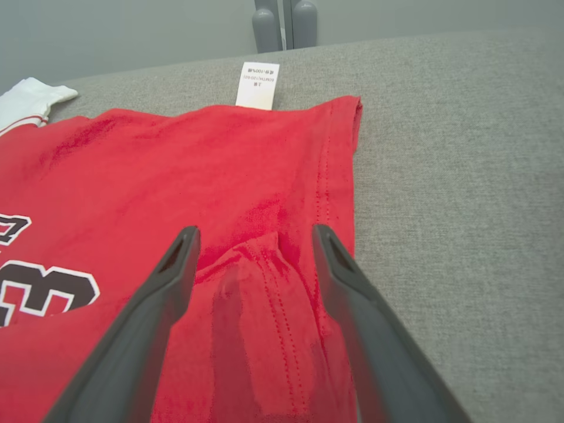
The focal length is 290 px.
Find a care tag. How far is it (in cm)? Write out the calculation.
Location: (258, 77)
Opposite edges: (253, 107), (261, 63)
Apparent size = sqrt((261 - 253)**2 + (107 - 63)**2) = 45 px
Physical size ~ 3.0 cm
Distance from the camera = focal length * physical size / apparent size = 290 * 3.0 / 45 = 19.3 cm
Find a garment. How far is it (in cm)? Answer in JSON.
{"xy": [34, 213], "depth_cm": 20.6}
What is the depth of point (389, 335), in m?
0.066
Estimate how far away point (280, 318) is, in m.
0.127
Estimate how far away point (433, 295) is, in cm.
13.6
